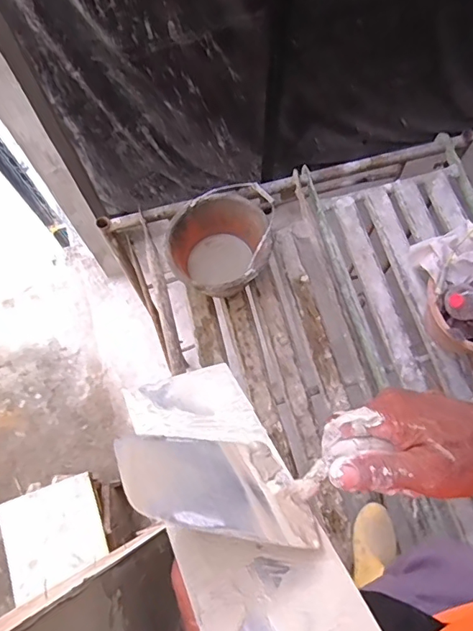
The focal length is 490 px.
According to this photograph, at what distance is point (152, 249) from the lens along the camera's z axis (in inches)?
58.06

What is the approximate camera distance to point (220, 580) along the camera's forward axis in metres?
0.304

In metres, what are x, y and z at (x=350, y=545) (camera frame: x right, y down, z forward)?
(0.277, 0.558, 1.182)

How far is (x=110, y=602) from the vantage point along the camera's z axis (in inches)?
47.81

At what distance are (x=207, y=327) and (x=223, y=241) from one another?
27.7 centimetres

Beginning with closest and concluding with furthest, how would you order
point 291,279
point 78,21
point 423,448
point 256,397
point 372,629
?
point 372,629 → point 423,448 → point 256,397 → point 291,279 → point 78,21

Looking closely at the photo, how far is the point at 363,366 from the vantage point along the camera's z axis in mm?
1351

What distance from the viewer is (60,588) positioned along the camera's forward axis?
105.4 centimetres

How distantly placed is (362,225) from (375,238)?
2.34 inches

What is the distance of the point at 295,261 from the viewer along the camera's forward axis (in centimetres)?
146.1

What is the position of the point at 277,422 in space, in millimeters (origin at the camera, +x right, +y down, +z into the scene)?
(110, 284, 1294)

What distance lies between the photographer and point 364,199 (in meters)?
1.527

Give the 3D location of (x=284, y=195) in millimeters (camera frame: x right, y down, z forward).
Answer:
(159, -398, 1617)

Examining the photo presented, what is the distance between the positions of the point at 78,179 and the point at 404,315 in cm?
187.7

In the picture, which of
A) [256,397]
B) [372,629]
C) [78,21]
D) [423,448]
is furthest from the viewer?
[78,21]

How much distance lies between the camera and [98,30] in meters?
2.351

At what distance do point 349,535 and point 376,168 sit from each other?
1119 millimetres

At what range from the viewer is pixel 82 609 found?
100.6 centimetres

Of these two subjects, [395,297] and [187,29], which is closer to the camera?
[395,297]

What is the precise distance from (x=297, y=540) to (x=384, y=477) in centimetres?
7.1

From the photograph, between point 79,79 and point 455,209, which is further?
point 79,79

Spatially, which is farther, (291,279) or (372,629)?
(291,279)

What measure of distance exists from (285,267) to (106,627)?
3.400 ft
